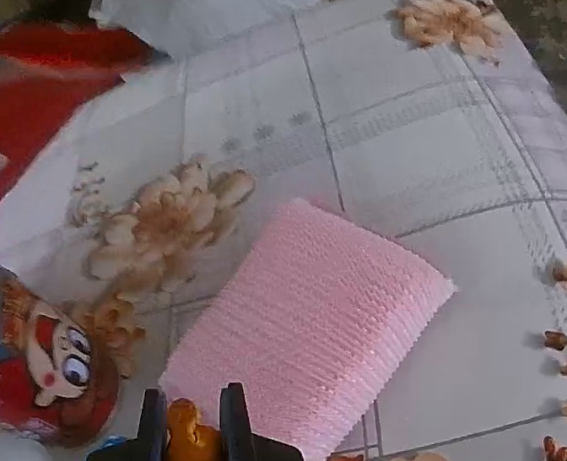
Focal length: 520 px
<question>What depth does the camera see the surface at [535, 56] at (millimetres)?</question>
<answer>approx. 985 millimetres</answer>
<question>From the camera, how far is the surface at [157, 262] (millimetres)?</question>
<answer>approx. 295 millimetres</answer>
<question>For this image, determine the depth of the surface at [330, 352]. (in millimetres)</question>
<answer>approx. 185 millimetres</answer>
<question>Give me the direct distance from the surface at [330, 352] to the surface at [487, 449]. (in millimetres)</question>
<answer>approx. 71 millimetres</answer>
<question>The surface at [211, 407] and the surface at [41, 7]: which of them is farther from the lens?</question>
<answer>the surface at [41, 7]</answer>
